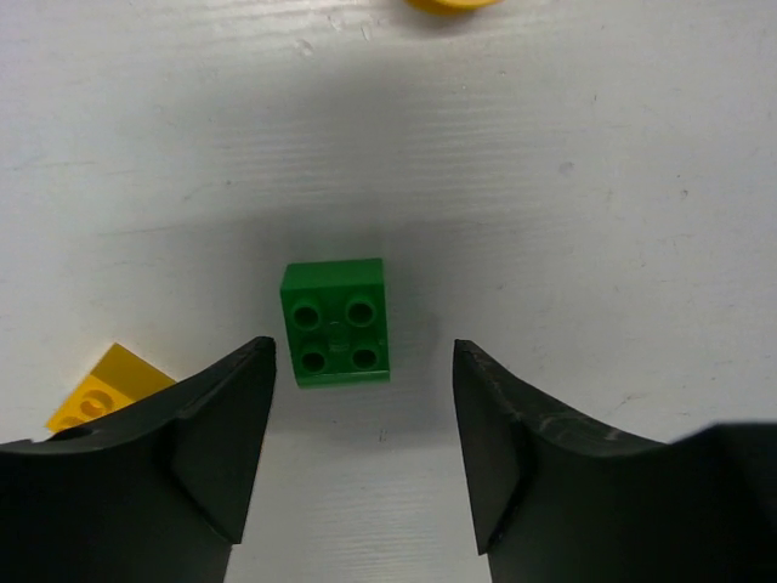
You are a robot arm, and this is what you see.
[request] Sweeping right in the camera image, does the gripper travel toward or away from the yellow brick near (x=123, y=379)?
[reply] Away from.
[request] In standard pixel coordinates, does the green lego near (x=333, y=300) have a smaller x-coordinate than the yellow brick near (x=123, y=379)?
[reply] No.
